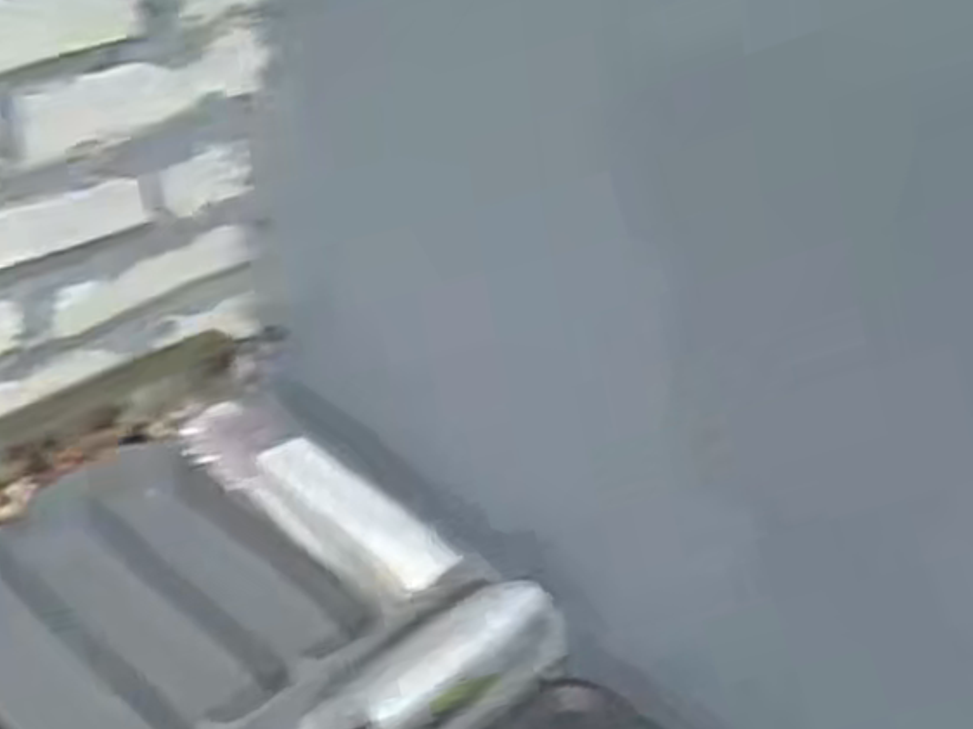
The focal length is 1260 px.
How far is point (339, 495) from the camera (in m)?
0.858
